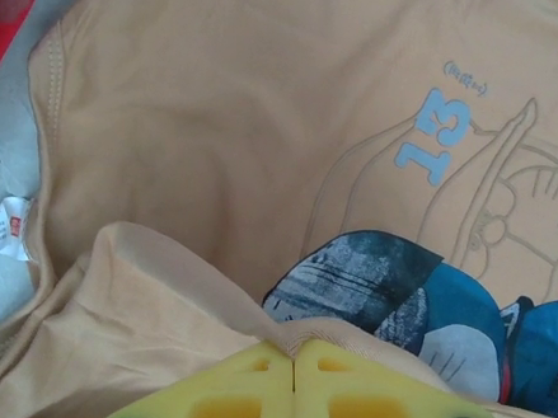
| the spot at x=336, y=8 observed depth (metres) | 0.232 |
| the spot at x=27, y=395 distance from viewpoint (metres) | 0.221 |
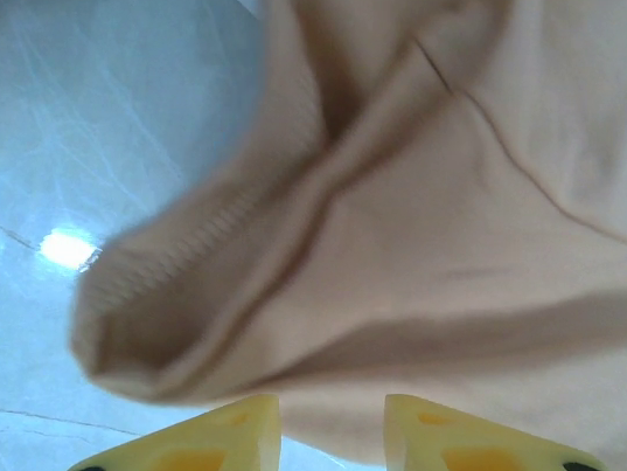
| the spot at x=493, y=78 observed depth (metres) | 0.102 |
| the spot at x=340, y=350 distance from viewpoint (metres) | 0.128 |
